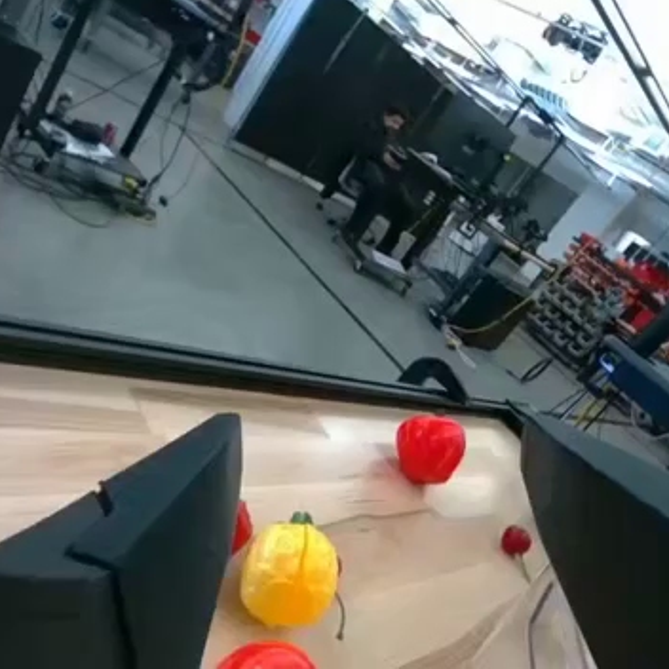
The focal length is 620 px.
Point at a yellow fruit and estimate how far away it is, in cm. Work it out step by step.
Location: (291, 565)
Endpoints: (288, 523), (288, 626)
Apparent size = 626 - 523 = 103 px
Actual size ≈ 4.6 cm
Depth = focal length · actual size / apparent size = 620 · 4.6 / 103 = 27.7 cm
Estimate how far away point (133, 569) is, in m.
0.061
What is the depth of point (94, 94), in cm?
361.4
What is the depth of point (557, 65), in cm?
430.6
